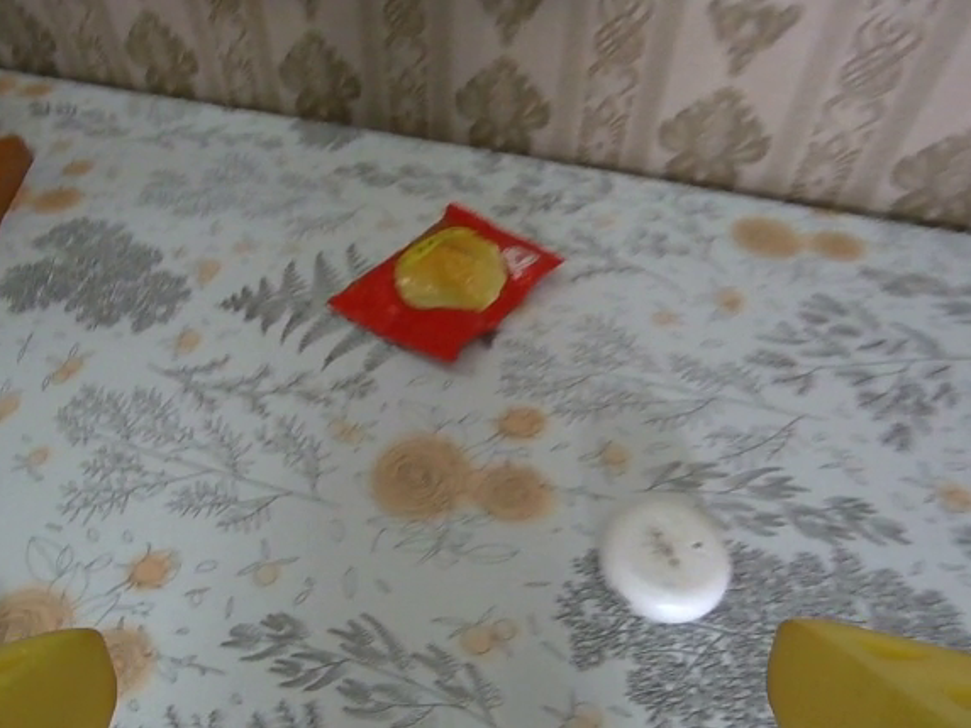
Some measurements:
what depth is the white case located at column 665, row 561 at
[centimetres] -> Roughly 24.8 cm from the viewpoint.
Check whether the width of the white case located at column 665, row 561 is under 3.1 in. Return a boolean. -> true
